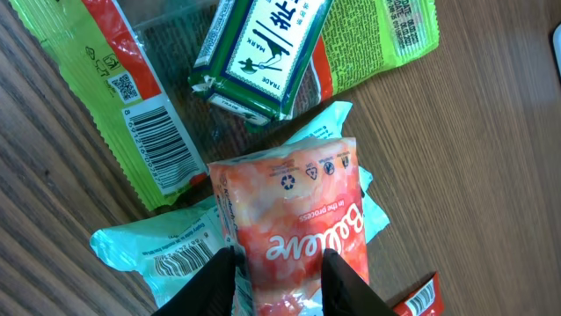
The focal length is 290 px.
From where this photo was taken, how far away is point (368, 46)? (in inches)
5.8
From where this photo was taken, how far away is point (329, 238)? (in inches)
3.8
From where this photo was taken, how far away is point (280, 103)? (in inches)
4.1
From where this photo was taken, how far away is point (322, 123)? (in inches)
5.4
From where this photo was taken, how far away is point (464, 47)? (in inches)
8.3
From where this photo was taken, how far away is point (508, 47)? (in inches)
9.1
